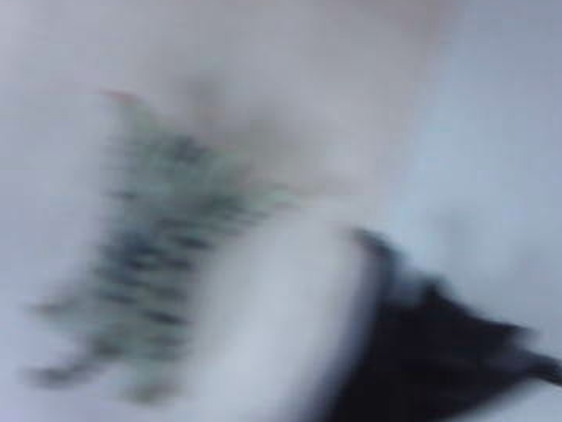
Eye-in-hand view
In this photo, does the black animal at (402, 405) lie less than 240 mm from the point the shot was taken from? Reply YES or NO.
YES
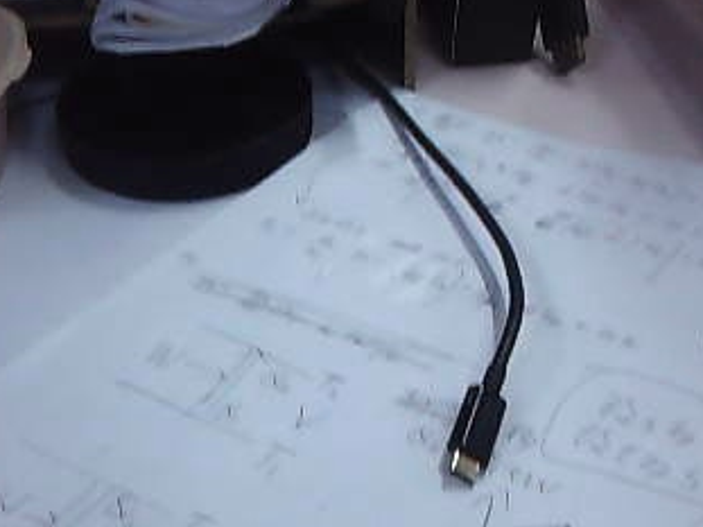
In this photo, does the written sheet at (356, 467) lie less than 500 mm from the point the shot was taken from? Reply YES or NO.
YES
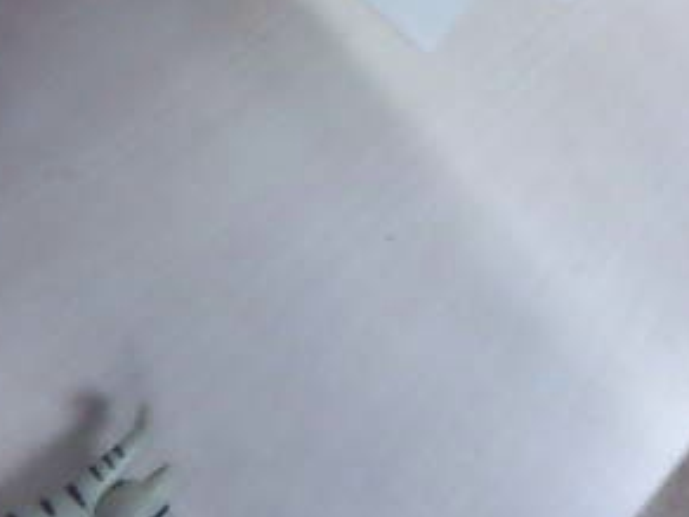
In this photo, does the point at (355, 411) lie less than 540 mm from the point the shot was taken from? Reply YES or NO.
YES
